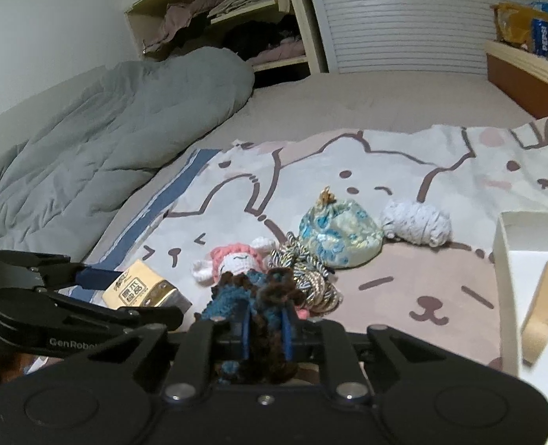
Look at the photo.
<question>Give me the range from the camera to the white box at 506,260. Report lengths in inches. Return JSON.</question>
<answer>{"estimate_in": 7.3}</answer>
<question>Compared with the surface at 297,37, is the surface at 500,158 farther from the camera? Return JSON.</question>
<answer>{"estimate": false}</answer>
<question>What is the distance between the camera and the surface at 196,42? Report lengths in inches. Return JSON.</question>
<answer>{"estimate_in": 44.4}</answer>
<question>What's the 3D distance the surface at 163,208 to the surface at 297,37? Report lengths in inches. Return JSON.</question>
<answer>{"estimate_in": 38.6}</answer>
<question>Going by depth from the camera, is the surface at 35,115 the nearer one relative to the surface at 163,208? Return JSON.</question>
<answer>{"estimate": false}</answer>
